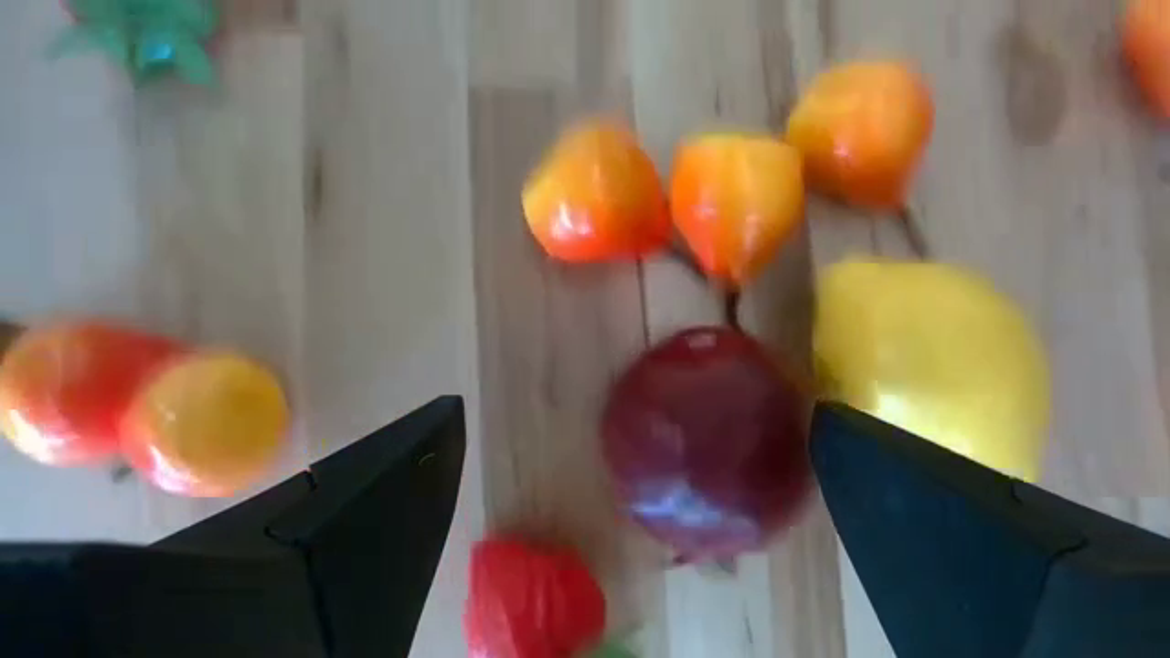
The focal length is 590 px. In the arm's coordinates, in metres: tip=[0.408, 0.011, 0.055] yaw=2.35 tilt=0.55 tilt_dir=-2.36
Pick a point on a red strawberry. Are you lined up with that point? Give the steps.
Red strawberry: pixel (534, 594)
Going straight down, the gripper lands at: (641, 437)
Error right in the image ~ -0.022 m
Error up in the image ~ -0.033 m
Image right, in the arm's axes = (cos(yaw), sin(yaw)) = (cos(2.35), sin(2.35)) = (-0.703, 0.711)
Image up, in the arm's axes = (-sin(yaw), cos(yaw)) = (-0.711, -0.703)
Move = error right * image right + error up * image up = -0.022 * (-0.703, 0.711) + (-0.033) * (-0.711, -0.703) = (0.039, 0.008) m
Target = tip + move = (0.408, 0.011) + (0.039, 0.008) = (0.447, 0.019) m
Distance to move = sqrt(0.039**2 + 0.008**2) = 0.040 m
Lined up (within 0.02 m)? 0.040 >= 0.02, so no
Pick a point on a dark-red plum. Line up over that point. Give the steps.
Dark-red plum: pixel (710, 439)
Going straight down, the gripper lands at: (641, 437)
Error right in the image ~ 0.013 m
Error up in the image ~ 0.000 m
Image right, in the arm's axes = (cos(yaw), sin(yaw)) = (cos(2.35), sin(2.35)) = (-0.703, 0.711)
Image up, in the arm's axes = (-sin(yaw), cos(yaw)) = (-0.711, -0.703)
Move = error right * image right + error up * image up = 0.013 * (-0.703, 0.711) + 0.000 * (-0.711, -0.703) = (-0.009, 0.009) m
Target = tip + move = (0.408, 0.011) + (-0.009, 0.009) = (0.399, 0.020) m
Distance to move = sqrt((-0.009)**2 + 0.009**2) = 0.013 m
Already lined up (within 0.02 m)? 0.013 < 0.02, so yes
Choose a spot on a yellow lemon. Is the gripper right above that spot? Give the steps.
Yellow lemon: pixel (933, 366)
Going straight down, the gripper lands at: (641, 437)
Error right in the image ~ 0.057 m
Error up in the image ~ 0.014 m
Image right, in the arm's axes = (cos(yaw), sin(yaw)) = (cos(2.35), sin(2.35)) = (-0.703, 0.711)
Image up, in the arm's axes = (-sin(yaw), cos(yaw)) = (-0.711, -0.703)
Move = error right * image right + error up * image up = 0.057 * (-0.703, 0.711) + 0.014 * (-0.711, -0.703) = (-0.050, 0.031) m
Target = tip + move = (0.408, 0.011) + (-0.050, 0.031) = (0.358, 0.042) m
Distance to move = sqrt((-0.050)**2 + 0.031**2) = 0.059 m
Lined up (within 0.02 m)? 0.059 >= 0.02, so no
